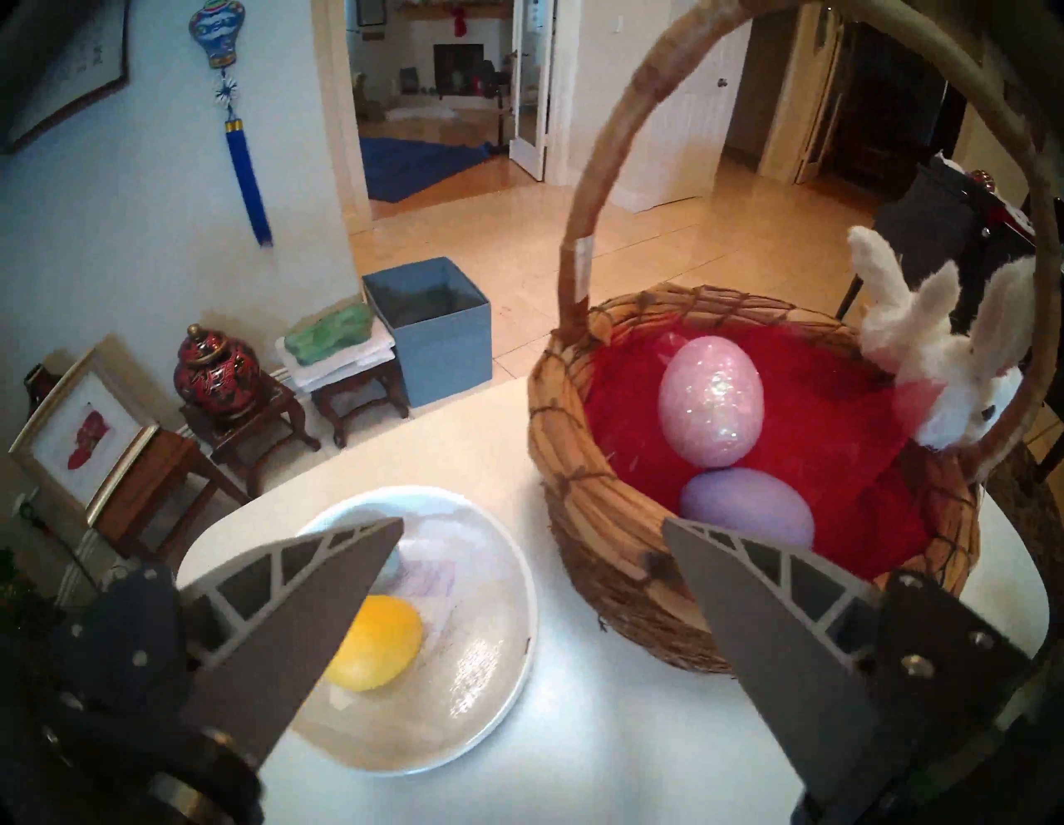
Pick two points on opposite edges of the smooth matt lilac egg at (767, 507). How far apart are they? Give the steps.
Actual size ≈ 4.8 cm
Opposite edges: (684, 486), (813, 519)
Apparent size = √((813 - 684)² + (519 - 486)²) = 133 px
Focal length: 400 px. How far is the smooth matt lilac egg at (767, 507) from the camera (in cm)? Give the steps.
Depth = focal length · actual size / apparent size = 400 · 4.8 / 133 = 14.4 cm
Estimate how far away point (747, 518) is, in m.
0.139
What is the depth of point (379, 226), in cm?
246.1
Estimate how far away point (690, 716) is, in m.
0.196
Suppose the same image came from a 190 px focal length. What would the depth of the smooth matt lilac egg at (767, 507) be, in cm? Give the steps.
Depth = focal length · actual size / apparent size = 190 · 4.8 / 133 = 6.9 cm
